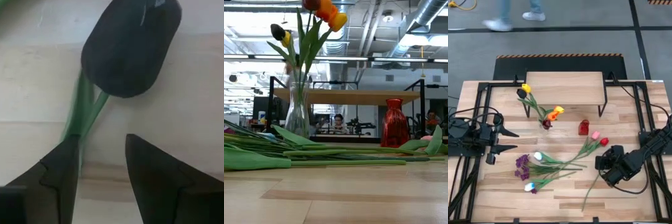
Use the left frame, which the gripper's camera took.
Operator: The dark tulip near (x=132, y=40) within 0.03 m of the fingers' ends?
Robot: no
